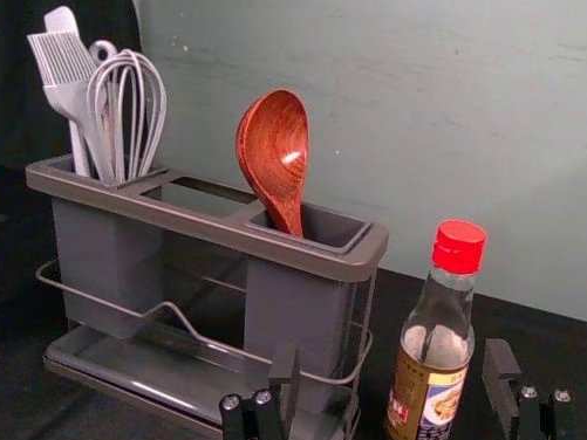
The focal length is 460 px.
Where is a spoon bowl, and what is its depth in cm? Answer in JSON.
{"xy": [271, 142], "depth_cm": 27.7}
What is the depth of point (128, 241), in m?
0.304
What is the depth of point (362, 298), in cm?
49.6
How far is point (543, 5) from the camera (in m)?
0.690
